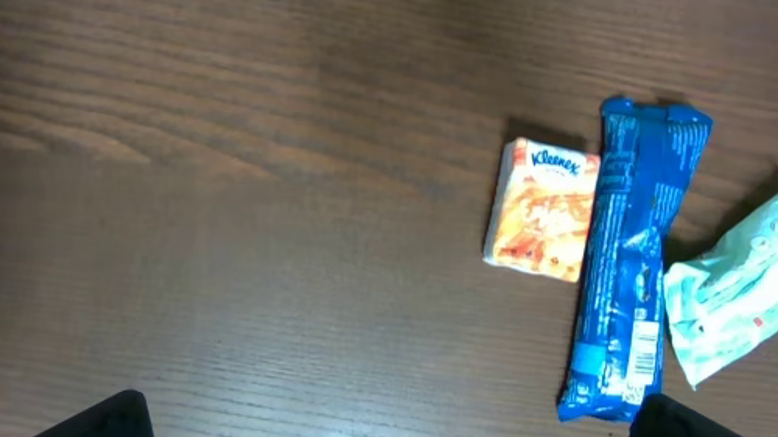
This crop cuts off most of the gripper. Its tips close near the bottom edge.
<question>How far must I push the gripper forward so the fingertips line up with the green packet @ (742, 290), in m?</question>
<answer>approx. 0.171 m</answer>
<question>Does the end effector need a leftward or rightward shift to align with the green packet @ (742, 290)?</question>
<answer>right</answer>
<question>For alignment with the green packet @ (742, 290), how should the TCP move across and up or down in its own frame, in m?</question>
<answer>right by 0.200 m, then down by 0.076 m</answer>
